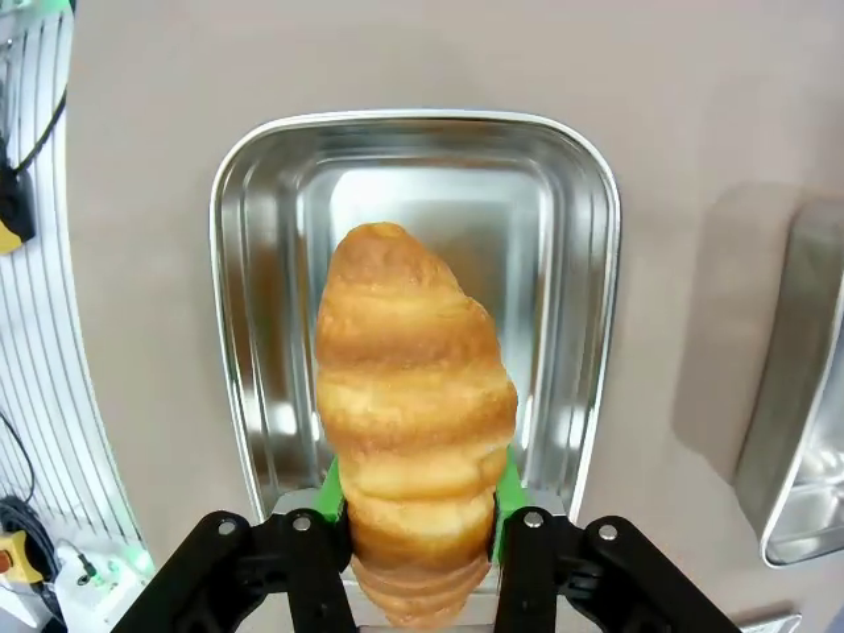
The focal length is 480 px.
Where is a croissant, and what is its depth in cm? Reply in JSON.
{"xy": [410, 396], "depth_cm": 10.0}
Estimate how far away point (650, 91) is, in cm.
16.5
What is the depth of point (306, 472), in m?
0.212
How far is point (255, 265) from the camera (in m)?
0.164
